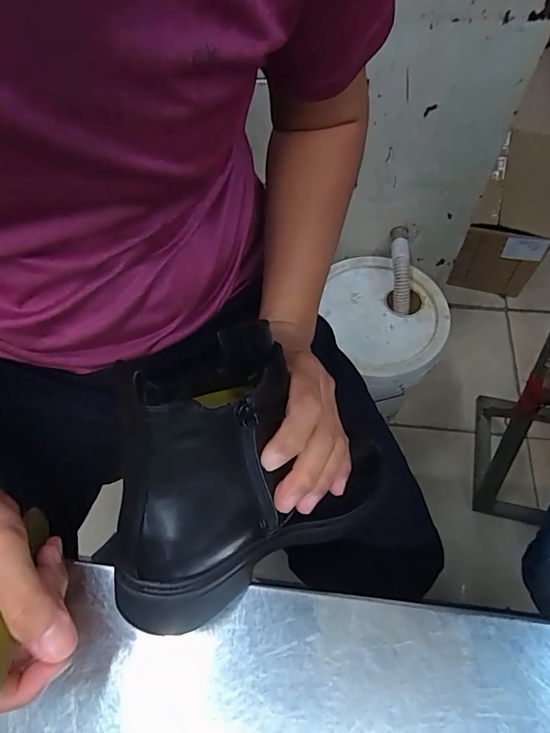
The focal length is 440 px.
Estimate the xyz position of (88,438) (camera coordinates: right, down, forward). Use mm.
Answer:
(-216, 84, 508)

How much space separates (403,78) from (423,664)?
0.75 metres

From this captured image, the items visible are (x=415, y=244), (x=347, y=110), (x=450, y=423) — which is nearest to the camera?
(x=347, y=110)

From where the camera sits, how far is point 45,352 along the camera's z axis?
364 mm

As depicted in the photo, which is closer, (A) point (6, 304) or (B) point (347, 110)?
(A) point (6, 304)

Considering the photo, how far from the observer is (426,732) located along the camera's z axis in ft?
0.85

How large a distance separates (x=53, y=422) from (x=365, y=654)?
40.9 centimetres

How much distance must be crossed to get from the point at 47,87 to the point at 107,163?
51mm

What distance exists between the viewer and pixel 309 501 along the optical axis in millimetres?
290

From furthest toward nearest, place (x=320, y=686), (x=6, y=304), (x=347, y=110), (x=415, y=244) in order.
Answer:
(x=415, y=244), (x=347, y=110), (x=6, y=304), (x=320, y=686)

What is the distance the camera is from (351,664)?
0.906 ft

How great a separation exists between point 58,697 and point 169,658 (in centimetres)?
7.2

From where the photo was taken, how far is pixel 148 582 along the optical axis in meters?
0.25

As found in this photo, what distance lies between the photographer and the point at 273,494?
11.12 inches

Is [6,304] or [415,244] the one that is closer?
[6,304]

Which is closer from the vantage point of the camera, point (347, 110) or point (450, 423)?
point (347, 110)

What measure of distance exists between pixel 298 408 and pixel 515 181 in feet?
4.88

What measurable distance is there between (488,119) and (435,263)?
322mm

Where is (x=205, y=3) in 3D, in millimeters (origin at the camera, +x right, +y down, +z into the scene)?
(-32, -169, 204)

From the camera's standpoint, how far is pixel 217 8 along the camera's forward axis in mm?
209

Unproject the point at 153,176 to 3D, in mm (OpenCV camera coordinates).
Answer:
(-75, -118, 271)

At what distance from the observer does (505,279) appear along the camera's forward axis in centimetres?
123.8

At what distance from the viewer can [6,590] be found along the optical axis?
0.23m
